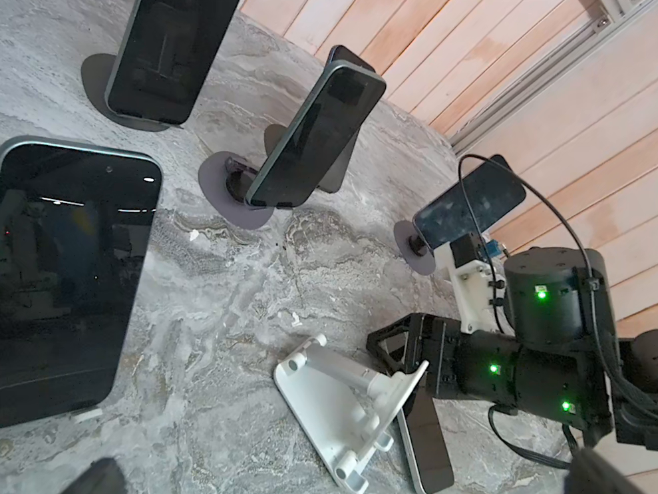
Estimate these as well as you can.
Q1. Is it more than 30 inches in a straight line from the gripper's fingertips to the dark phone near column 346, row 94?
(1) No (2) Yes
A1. (1)

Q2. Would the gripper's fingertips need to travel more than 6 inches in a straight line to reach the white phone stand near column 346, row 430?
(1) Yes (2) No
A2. (1)

